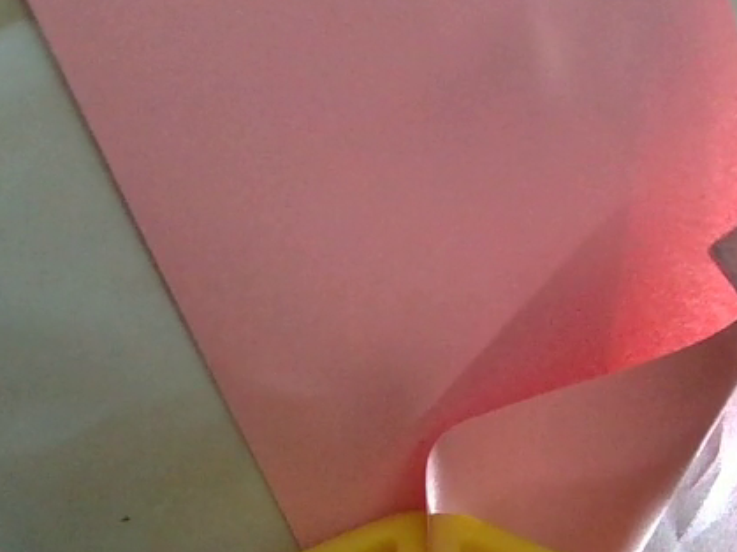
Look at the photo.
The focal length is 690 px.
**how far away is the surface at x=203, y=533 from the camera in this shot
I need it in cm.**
Approximately 7.5 centimetres

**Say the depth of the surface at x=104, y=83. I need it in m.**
Approximately 0.063 metres

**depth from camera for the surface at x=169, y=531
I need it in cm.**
Approximately 7.3 centimetres

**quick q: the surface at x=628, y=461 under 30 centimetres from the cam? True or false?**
True

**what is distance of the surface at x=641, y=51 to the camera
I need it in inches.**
Approximately 4.1 inches

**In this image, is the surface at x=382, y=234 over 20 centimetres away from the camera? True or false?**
False

